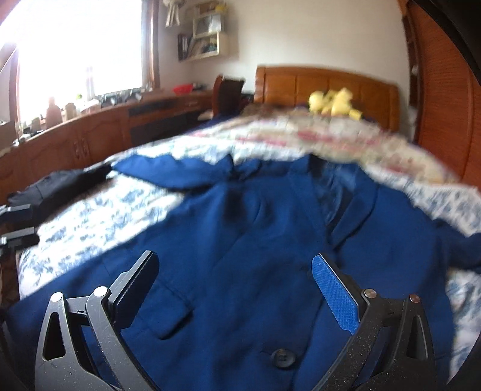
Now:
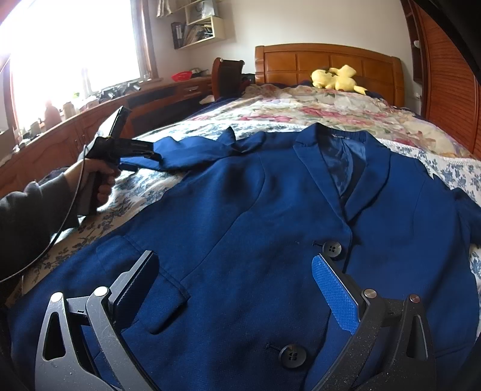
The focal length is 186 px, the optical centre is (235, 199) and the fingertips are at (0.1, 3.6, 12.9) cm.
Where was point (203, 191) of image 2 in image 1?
[204, 213]
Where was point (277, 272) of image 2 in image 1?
[270, 290]
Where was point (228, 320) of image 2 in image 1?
[229, 328]
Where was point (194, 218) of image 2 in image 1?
[197, 239]
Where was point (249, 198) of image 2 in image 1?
[246, 222]
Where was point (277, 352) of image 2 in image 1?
[269, 355]
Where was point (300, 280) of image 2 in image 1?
[290, 297]
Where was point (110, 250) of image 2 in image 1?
[118, 262]
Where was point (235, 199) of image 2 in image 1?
[233, 222]
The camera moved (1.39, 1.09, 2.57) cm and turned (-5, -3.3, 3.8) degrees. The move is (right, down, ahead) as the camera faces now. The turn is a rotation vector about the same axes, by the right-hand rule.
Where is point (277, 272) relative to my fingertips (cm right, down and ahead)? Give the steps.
Same point in image 1: (270, 290)
Lens distortion: too large to triangulate
Estimated depth ≈ 13.8 cm
Right of the camera ≈ 3.3 cm
Down from the camera ≈ 5.8 cm
Offset = (right, down, depth) - fingertips = (3.3, 5.8, 13.8) - (0.1, 3.6, 12.9) = (3.2, 2.2, 0.9) cm
Between the fingers? no
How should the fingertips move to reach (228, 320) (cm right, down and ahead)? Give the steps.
Same point in image 1: (229, 328)
Lens distortion: too large to triangulate
Estimated depth ≈ 11.1 cm
Right of the camera ≈ -0.5 cm
Down from the camera ≈ 8.5 cm
Offset = (right, down, depth) - fingertips = (-0.5, 8.5, 11.1) - (0.1, 3.6, 12.9) = (-0.6, 4.9, -1.8) cm
Between the fingers? no
